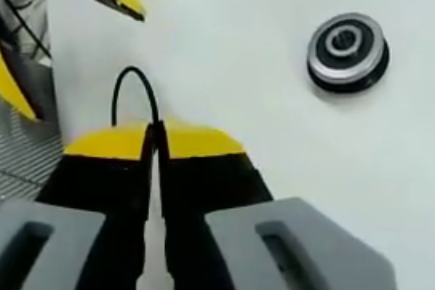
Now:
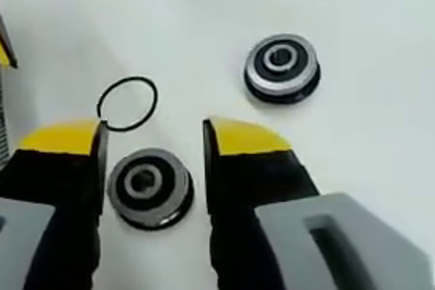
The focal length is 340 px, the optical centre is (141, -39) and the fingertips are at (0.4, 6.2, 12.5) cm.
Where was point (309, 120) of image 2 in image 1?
[380, 106]
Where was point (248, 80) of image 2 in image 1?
[312, 71]
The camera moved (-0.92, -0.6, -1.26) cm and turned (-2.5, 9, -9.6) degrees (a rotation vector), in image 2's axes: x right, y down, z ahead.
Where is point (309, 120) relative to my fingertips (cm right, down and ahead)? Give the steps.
In image 1: (380, 106)
Lens distortion: too large to triangulate
Depth: about 15.1 cm
Right of the camera: about 9.0 cm
Down from the camera: about 8.5 cm
Offset = (right, down, depth) - fingertips = (9.0, 8.5, 15.1) - (0.4, 6.2, 12.5) = (8.6, 2.3, 2.6) cm
Is that point where the fingertips would close? no
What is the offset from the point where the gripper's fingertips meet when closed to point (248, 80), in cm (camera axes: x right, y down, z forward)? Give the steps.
In image 1: (312, 71)
Lens distortion: too large to triangulate
Depth: about 17.7 cm
Right of the camera: about 6.0 cm
Down from the camera: about 6.7 cm
Offset = (right, down, depth) - fingertips = (6.0, 6.7, 17.7) - (0.4, 6.2, 12.5) = (5.6, 0.5, 5.2) cm
Is that point where the fingertips would close? no
